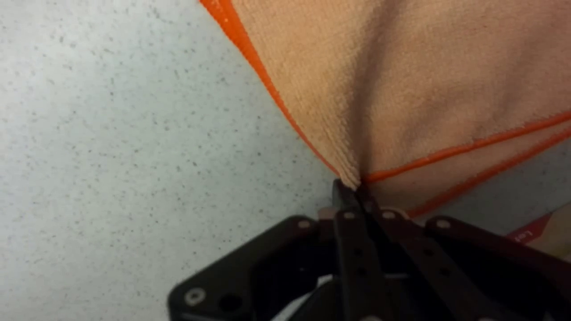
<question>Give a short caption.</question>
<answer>A black robot gripper holds the corner of a peach towel with orange edging.</answer>
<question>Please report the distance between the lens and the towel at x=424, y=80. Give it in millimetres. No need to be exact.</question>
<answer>Approximately 146 millimetres</answer>
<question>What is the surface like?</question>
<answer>Pale grey with dark speckles</answer>
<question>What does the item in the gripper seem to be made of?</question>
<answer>Soft, fuzzy fabric</answer>
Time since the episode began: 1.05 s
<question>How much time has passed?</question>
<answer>1.05 s</answer>
